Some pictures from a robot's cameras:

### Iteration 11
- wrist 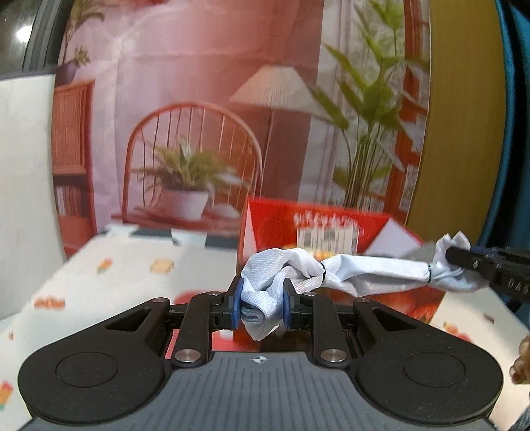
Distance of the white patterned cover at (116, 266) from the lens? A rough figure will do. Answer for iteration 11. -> 42 centimetres
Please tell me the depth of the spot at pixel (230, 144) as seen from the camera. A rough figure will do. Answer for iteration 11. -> 66 centimetres

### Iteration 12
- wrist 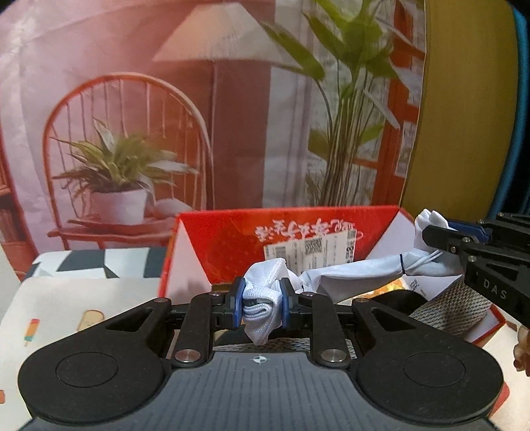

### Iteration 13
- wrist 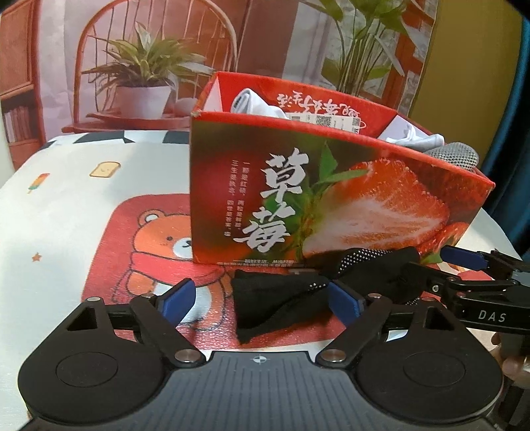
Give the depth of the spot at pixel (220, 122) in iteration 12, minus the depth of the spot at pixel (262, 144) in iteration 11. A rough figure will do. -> -20 centimetres
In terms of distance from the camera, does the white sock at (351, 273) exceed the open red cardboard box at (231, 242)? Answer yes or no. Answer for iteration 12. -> no
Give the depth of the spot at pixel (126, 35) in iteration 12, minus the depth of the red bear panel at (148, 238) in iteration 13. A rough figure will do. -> 9 centimetres
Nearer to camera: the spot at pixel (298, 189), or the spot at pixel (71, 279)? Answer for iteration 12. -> the spot at pixel (71, 279)
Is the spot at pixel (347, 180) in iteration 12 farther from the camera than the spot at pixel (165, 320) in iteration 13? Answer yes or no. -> yes
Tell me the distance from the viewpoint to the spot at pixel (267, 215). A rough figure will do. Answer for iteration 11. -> 48 centimetres
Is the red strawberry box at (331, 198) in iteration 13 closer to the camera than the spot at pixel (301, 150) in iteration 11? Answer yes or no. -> yes
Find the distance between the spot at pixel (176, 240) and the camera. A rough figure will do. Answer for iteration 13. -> 23 centimetres
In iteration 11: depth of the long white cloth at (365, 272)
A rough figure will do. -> 17 centimetres
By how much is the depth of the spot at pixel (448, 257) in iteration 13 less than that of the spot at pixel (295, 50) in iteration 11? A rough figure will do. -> 34 centimetres
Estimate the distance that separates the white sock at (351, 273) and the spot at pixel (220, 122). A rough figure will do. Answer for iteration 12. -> 40 centimetres
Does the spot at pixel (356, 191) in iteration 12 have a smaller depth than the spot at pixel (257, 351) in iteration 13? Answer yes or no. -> no
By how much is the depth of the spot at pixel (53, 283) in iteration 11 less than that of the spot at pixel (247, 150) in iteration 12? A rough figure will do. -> 18 centimetres
